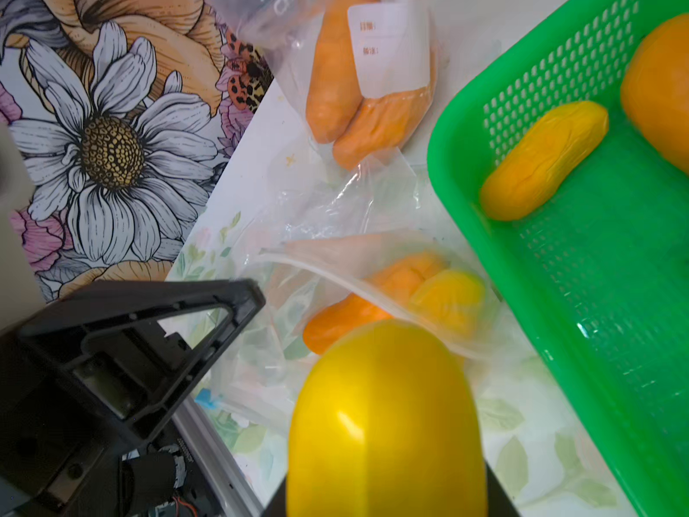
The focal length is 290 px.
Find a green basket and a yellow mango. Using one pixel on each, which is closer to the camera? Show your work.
Green basket: pixel (672, 346), depth ≈ 22.3 cm
Yellow mango: pixel (566, 135), depth ≈ 24.8 cm
Compare the depths: 22.3 < 24.8
Closer: green basket
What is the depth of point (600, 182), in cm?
26.7
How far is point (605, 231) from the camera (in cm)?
25.8
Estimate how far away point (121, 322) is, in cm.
12.6
